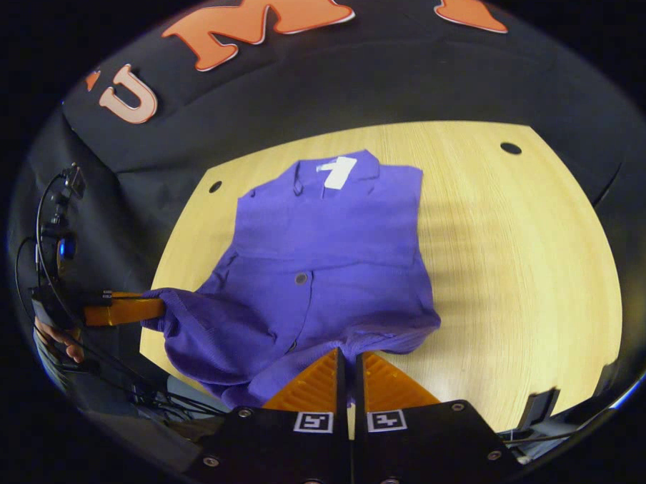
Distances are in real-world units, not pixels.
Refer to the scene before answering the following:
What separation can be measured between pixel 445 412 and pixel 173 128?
828 millimetres

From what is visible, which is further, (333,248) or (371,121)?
(371,121)

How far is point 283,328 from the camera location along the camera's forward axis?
0.325m

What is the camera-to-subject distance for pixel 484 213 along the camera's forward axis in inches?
12.24

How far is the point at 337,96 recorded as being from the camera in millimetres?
438

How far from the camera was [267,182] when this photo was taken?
1.809 ft

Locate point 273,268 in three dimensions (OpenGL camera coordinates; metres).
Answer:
(-0.090, -0.052, -0.402)

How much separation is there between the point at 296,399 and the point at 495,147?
1.962ft

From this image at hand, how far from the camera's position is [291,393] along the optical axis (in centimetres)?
8.6

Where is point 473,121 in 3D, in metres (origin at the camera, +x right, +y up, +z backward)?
(0.390, 0.377, -0.434)

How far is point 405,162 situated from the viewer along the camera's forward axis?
43.4 centimetres

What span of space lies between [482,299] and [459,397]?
158mm

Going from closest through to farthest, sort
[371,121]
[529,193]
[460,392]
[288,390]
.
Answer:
[288,390], [460,392], [529,193], [371,121]

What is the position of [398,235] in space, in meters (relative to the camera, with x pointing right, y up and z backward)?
(0.118, 0.012, -0.347)

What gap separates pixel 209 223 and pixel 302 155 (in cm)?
32.4

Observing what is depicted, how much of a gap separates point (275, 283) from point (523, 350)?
0.408 meters

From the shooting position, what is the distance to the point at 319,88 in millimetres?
414

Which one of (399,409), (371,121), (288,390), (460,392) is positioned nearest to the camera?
(399,409)

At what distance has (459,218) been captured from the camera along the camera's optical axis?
0.326 meters

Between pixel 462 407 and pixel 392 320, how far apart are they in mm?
221

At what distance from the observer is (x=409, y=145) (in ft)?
1.503

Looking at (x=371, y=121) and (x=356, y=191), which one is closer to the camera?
(x=356, y=191)
